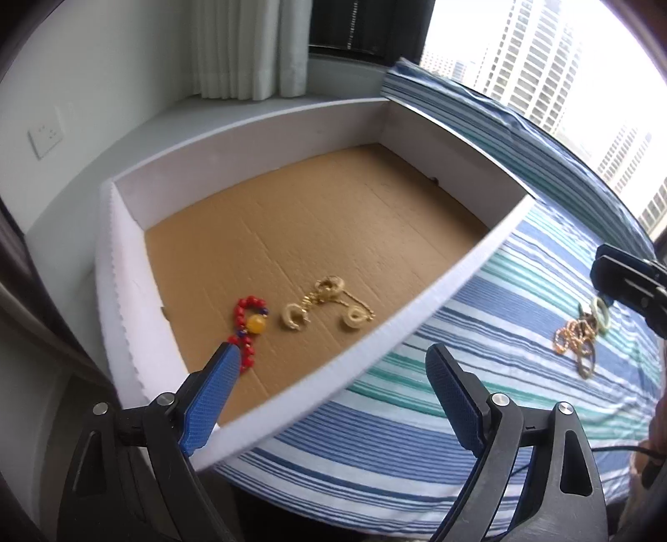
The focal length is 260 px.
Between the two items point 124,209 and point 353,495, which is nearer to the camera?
point 353,495

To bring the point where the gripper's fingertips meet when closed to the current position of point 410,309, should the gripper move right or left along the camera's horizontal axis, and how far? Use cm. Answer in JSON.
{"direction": "right", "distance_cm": 4.9}

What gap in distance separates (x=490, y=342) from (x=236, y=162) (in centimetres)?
39.7

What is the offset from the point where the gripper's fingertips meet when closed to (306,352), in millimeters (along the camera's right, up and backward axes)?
(-22, -35, -97)

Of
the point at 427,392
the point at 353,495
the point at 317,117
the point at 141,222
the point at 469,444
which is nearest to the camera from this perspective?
the point at 469,444

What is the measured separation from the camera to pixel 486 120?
46.5 centimetres

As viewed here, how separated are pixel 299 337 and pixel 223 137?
0.26m

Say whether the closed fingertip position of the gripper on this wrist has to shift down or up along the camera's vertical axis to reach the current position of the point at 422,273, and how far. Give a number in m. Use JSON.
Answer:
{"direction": "up", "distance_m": 0.037}

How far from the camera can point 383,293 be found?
269mm

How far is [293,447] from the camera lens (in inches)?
7.05

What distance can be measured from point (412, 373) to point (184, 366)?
21.7cm

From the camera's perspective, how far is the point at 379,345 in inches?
5.44

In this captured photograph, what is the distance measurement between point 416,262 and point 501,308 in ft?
0.44

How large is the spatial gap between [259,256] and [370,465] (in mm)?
241

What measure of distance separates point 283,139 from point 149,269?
254 millimetres

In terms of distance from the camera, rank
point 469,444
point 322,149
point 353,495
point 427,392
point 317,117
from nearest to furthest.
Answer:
point 469,444
point 353,495
point 427,392
point 317,117
point 322,149

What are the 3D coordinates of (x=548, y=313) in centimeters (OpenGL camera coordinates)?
(32.9, -5.8, -28.4)

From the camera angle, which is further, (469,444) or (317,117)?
(317,117)

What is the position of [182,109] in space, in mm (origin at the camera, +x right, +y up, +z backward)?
(-427, 479, -536)

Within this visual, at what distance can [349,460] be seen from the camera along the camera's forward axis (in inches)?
6.98

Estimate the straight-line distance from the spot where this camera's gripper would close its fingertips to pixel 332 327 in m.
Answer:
0.11

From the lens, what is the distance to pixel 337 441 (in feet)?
0.61

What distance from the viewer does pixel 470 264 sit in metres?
0.18

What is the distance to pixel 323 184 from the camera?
1.182ft

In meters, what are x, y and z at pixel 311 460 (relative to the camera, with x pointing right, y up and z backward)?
(-0.016, -0.154, -0.174)

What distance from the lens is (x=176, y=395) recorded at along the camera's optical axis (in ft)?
0.23

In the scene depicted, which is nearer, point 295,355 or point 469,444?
point 469,444
